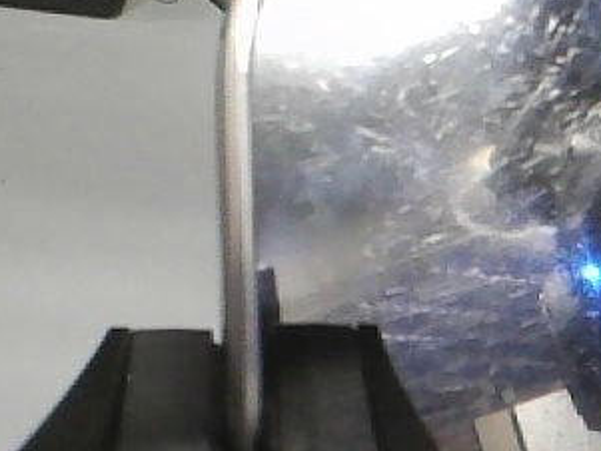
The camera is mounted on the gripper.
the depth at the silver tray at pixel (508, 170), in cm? 19.6
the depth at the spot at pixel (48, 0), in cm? 184.0
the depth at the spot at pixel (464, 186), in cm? 19.5
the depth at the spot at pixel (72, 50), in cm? 179.6
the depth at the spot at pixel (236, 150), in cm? 12.9
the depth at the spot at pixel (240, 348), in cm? 11.5
